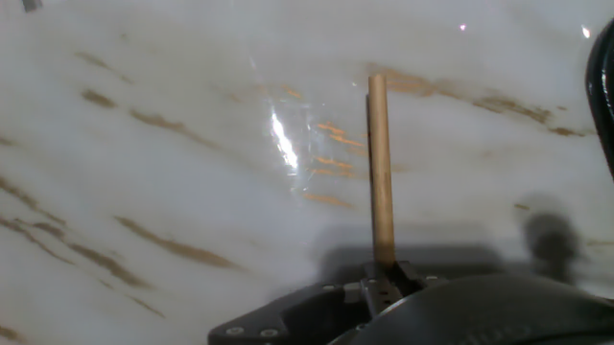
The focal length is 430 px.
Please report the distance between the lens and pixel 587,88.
23.6 centimeters.
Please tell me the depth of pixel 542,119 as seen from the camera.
23.8 centimeters.
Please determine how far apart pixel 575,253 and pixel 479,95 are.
10.0 centimeters.
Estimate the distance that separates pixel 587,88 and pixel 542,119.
2.9 centimeters.
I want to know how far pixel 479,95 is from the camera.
23.9 centimeters.
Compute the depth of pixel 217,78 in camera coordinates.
24.2 centimeters.
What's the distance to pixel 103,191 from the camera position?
24.1 centimeters.
